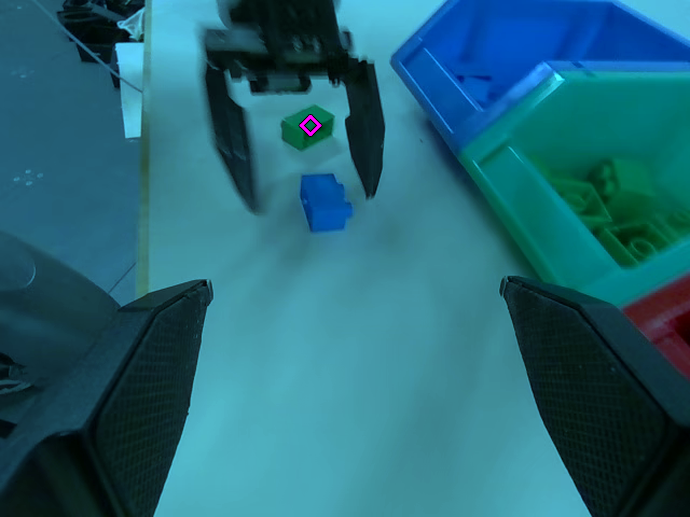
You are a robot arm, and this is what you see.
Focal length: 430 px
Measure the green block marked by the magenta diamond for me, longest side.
Roughly 1.5 inches.
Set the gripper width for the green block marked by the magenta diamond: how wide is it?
Roughly 0.9 inches.
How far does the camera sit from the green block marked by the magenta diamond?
Roughly 10.9 inches.
